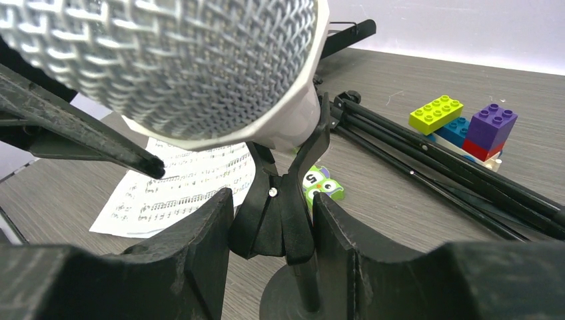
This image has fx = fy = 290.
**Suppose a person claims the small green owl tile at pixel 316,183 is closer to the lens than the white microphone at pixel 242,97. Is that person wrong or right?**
Wrong

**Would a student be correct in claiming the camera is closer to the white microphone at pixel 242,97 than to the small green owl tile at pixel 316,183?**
Yes

